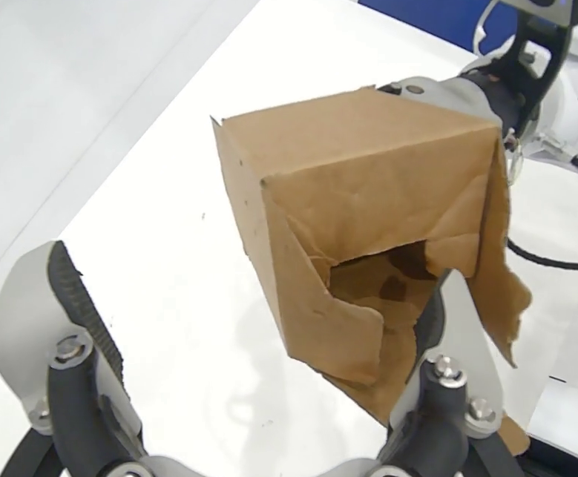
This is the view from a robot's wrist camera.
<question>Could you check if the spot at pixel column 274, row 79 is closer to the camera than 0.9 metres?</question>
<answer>Yes.</answer>
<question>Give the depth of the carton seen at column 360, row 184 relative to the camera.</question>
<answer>0.115 metres.</answer>
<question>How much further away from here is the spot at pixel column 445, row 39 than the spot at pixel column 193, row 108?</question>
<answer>0.112 metres.</answer>
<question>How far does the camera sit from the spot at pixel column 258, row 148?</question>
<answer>0.126 metres.</answer>
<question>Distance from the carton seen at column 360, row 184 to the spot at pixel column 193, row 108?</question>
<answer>0.468 metres.</answer>
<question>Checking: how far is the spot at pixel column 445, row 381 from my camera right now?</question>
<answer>0.086 metres.</answer>
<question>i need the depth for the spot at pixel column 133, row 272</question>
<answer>0.432 metres.</answer>
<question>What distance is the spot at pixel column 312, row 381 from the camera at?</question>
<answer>0.395 metres.</answer>
